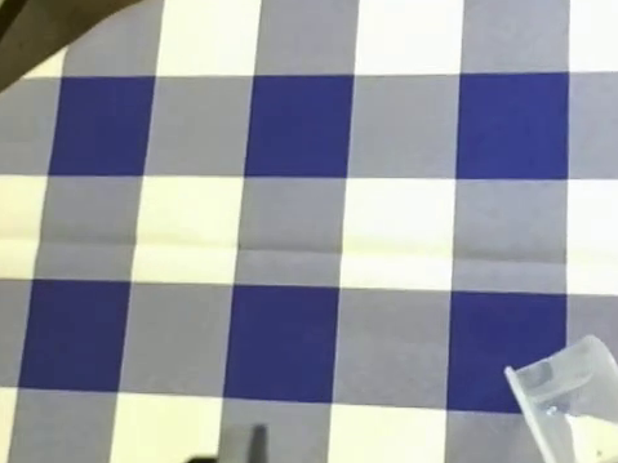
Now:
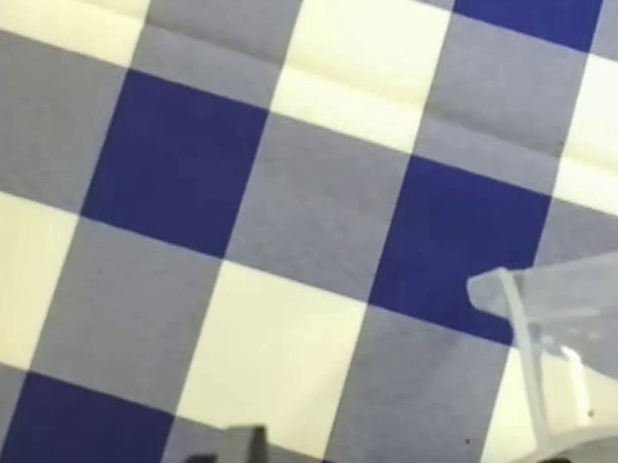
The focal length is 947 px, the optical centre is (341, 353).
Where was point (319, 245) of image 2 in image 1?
[399, 376]
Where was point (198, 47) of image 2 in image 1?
[278, 256]
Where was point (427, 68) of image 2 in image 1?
[447, 225]
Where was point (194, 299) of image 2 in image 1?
[317, 438]
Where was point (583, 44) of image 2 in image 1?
[561, 174]
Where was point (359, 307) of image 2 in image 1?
[440, 414]
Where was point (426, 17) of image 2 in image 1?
[437, 188]
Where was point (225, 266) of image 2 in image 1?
[334, 408]
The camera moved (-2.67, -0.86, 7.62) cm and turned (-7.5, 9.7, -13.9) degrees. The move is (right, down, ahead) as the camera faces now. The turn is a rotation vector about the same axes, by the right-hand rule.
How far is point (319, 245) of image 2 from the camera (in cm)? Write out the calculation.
Same point in image 1: (399, 376)
Lens distortion: small
Without the rotation = (399, 376) rotated by (7.5, -9.7, 13.9) degrees = (247, 246)
Disparity in x = 247 - 319 = -72 px
Pixels from centre = 247 - 341 = -94 px
Depth = (focal length * move right - pixels from centre * move ahead) / disparity = (947 * (-2.67) - (-94) * 7.62) / (-72) = (-2528.49 - (-716.28)) / (-72) = -1812.21 / (-72) = 25.2 cm
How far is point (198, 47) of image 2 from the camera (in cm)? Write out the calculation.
Same point in image 1: (278, 256)
Lens distortion: small
Without the rotation = (278, 256) rotated by (7.5, -9.7, 13.9) degrees = (154, 92)
Disparity in y = 92 - 47 = 45 px
Pixels from centre = 92 - 353 = -261 px
Depth = (focal length * move down - pixels from centre * move ahead) / disparity = (947 * (-0.86) - (-261) * 7.62) / 45 = (-814.42 - (-1988.82)) / 45 = 1174.4 / 45 = 26.1 cm
